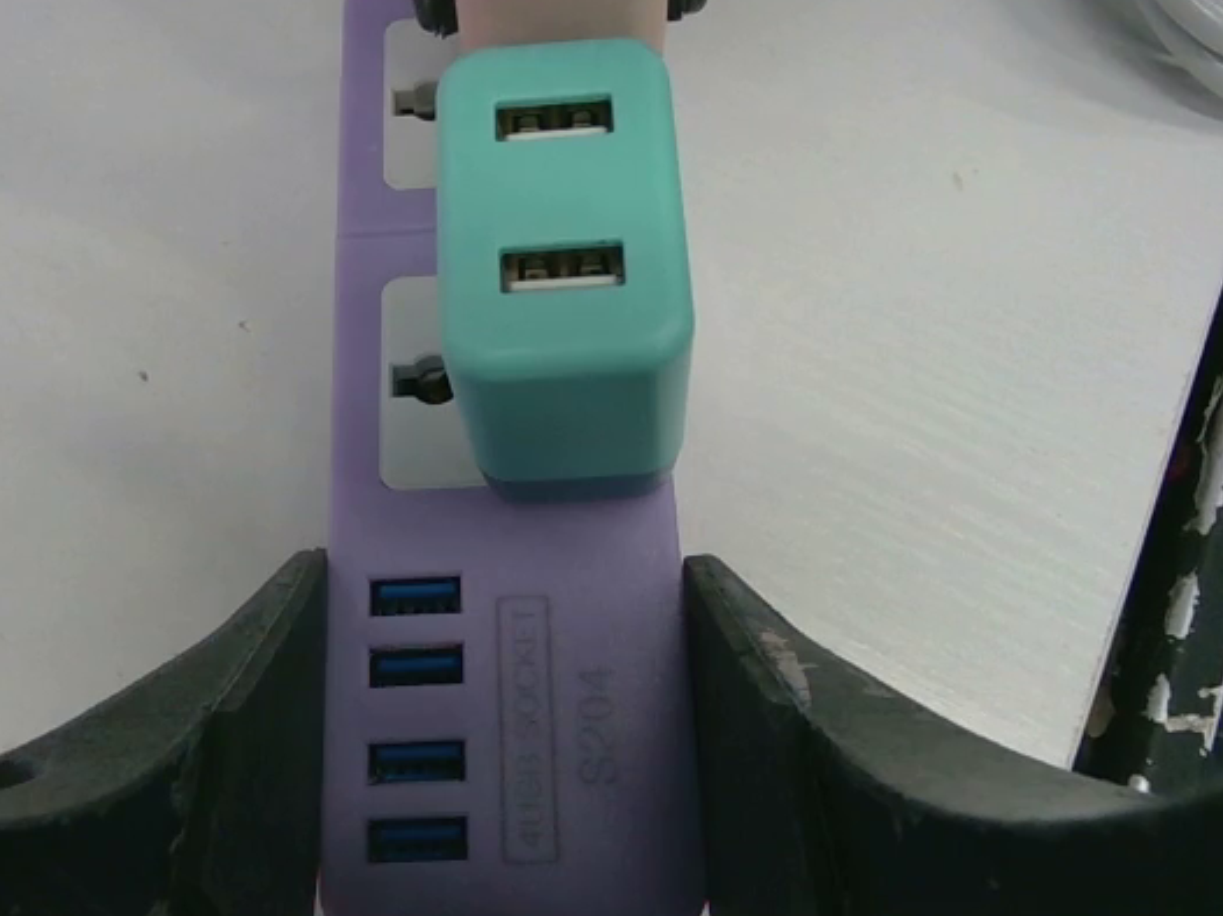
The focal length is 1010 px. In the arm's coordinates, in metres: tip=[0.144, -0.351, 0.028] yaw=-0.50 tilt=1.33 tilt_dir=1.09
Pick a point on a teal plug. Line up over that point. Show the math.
Teal plug: at (568, 296)
Where the gripper would land: (518, 577)
Error right in the image: about 0.009 m
Error up in the image: about 0.009 m
Image right, in the arm's axes = (cos(yaw), sin(yaw)) = (cos(-0.50), sin(-0.50)) = (0.878, -0.479)
Image up, in the arm's axes = (-sin(yaw), cos(yaw)) = (0.479, 0.878)
Move = error right * image right + error up * image up = 0.009 * (0.878, -0.479) + 0.009 * (0.479, 0.878) = (0.012, 0.004) m
New position = tip + move = (0.144, -0.351) + (0.012, 0.004) = (0.156, -0.347) m
Length of the move = sqrt(0.012^2 + 0.004^2) = 0.013 m
Lined up to begin with (within 0.02 m)? 0.013 < 0.02, so yes
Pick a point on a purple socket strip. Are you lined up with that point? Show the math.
Purple socket strip: at (512, 842)
Where the gripper would land: (518, 577)
Error right in the image: about 0.000 m
Error up in the image: about -0.038 m
Image right, in the arm's axes = (cos(yaw), sin(yaw)) = (cos(-0.50), sin(-0.50)) = (0.878, -0.479)
Image up, in the arm's axes = (-sin(yaw), cos(yaw)) = (0.479, 0.878)
Move = error right * image right + error up * image up = 0.000 * (0.878, -0.479) + (-0.038) * (0.479, 0.878) = (-0.018, -0.033) m
New position = tip + move = (0.144, -0.351) + (-0.018, -0.033) = (0.126, -0.384) m
Length of the move = sqrt((-0.018)^2 + (-0.033)^2) = 0.038 m
Lined up (within 0.02 m)? 0.038 >= 0.02, so no
